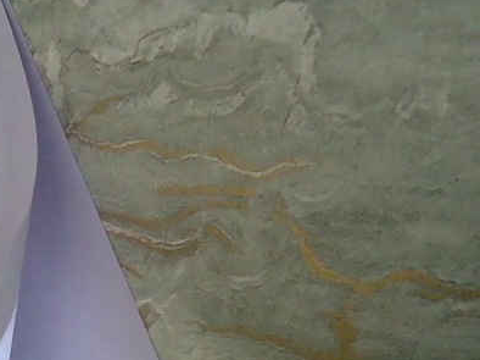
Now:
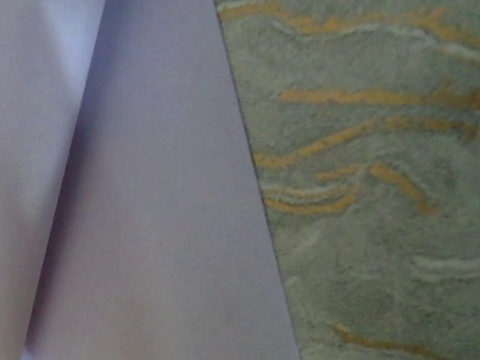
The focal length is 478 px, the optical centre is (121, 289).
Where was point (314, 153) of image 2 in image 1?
[177, 220]
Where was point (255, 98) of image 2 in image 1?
[146, 191]
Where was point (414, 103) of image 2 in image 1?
[218, 193]
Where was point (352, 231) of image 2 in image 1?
[200, 263]
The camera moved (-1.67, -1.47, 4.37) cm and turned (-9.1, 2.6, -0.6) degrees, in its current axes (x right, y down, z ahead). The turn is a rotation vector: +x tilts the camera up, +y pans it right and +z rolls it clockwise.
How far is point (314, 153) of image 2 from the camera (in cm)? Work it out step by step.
Match in image 1: (177, 220)
Lens distortion: small
Corrected for the turn = (177, 220) rotated by (9.1, -2.6, 0.6) degrees = (158, 141)
Parallax in x = 158 - 314 = -156 px
Pixels from centre = 158 - 121 = 37 px
Depth = (focal length * move right - pixels from centre * move ahead) / parallax = (478 * (-1.67) - 37 * 4.37) / (-156) = (-798.26 - 161.69) / (-156) = -959.95 / (-156) = 6.2 cm
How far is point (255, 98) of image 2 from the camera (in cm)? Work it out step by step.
Match in image 1: (146, 191)
Lens distortion: small
Corrected for the turn = (146, 191) rotated by (9.1, -2.6, 0.6) degrees = (126, 109)
Parallax in x = 126 - 255 = -129 px
Pixels from centre = 126 - 121 = 5 px
Depth = (focal length * move right - pixels from centre * move ahead) / parallax = (478 * (-1.67) - 5 * 4.37) / (-129) = (-798.26 - 21.85) / (-129) = -820.11 / (-129) = 6.4 cm
